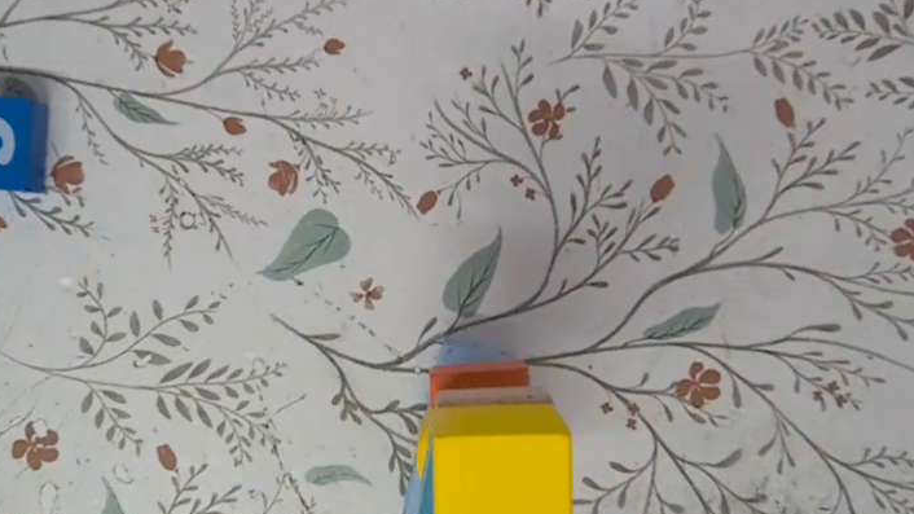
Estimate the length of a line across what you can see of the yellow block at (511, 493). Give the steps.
True size ~ 2.8 cm
Edges: (437, 497), (573, 491)
Apparent size = sqrt((573 - 437)**2 + (497 - 491)**2) = 136 px
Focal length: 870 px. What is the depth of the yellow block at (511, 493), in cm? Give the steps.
Distance from the camera = focal length * true size / apparent size = 870 * 2.8 / 136 = 17.9 cm
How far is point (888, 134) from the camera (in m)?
0.31
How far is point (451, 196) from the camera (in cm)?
31.4
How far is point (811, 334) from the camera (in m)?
0.32
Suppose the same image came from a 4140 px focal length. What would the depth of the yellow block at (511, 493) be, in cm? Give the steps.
Distance from the camera = focal length * true size / apparent size = 4140 * 2.8 / 136 = 85.2 cm
